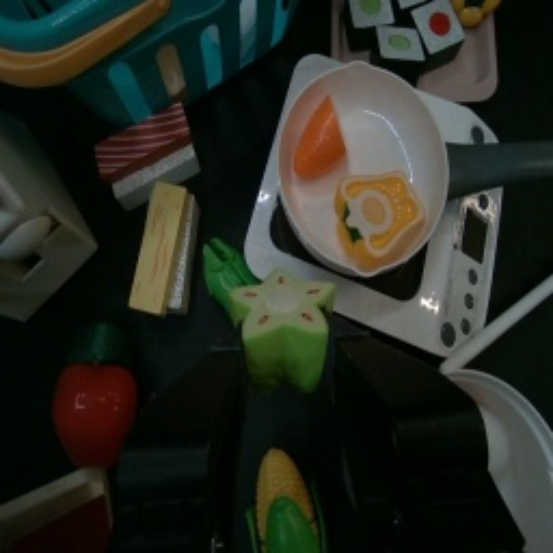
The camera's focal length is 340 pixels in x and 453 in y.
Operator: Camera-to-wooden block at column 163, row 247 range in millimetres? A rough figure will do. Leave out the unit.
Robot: 291
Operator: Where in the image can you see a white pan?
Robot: column 379, row 152
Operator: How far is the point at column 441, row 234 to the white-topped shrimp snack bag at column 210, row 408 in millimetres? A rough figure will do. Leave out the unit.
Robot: Not in view
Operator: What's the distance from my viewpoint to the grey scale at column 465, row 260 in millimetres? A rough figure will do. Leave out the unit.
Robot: 292
